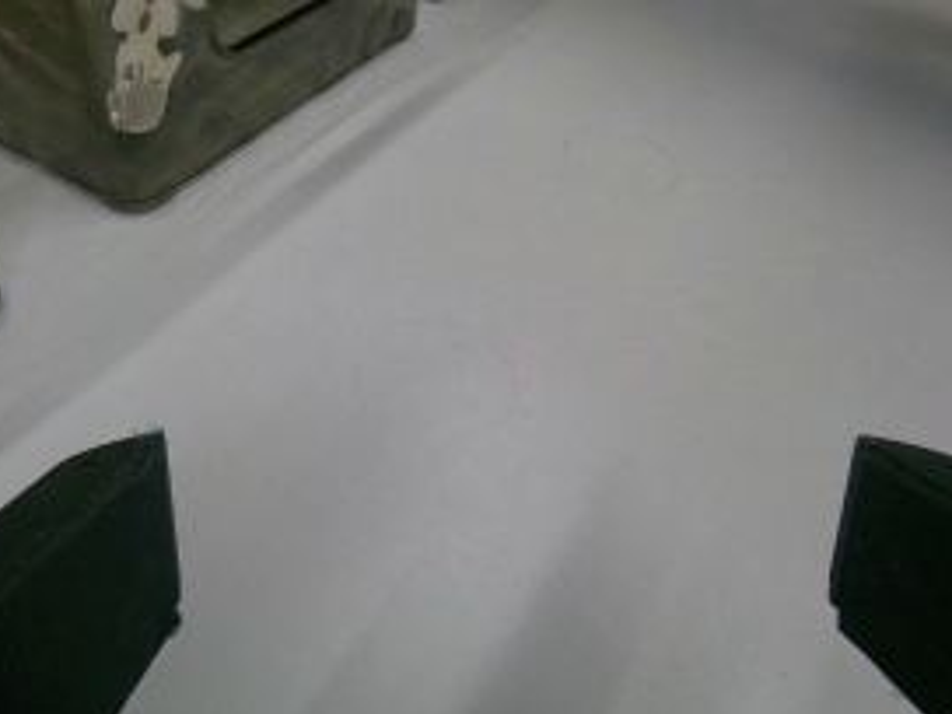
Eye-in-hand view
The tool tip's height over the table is 4.9cm.
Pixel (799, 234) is 0.0cm above the table.
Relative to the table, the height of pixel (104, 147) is 2.0cm.
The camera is 14.1cm above the table.
